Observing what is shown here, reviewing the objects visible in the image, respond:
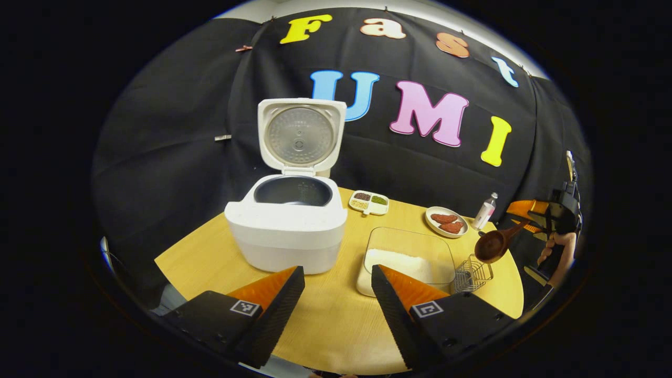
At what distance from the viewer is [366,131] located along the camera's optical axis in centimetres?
70.5

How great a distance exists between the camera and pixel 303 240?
0.26m

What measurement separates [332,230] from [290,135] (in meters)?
0.33

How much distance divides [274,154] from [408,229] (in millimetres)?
527

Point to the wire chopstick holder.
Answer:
(472, 274)

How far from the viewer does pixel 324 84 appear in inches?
25.43

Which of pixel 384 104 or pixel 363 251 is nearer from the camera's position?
pixel 363 251

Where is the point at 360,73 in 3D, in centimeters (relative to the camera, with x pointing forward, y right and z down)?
(58.3, 10.6, -62.5)

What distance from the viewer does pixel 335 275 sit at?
35.5cm

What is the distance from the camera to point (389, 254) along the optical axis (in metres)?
0.40

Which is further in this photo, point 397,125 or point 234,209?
point 397,125

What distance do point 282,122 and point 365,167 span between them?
47.0cm

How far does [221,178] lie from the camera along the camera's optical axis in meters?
0.81

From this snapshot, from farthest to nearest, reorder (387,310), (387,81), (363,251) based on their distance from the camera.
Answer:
(387,81), (363,251), (387,310)

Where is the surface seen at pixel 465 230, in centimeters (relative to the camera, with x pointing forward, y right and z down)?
(50.6, 50.5, 16.7)

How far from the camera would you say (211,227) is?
0.43 m

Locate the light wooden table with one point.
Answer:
(336, 320)

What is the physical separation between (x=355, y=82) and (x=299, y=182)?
0.59m

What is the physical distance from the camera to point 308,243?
0.26 m
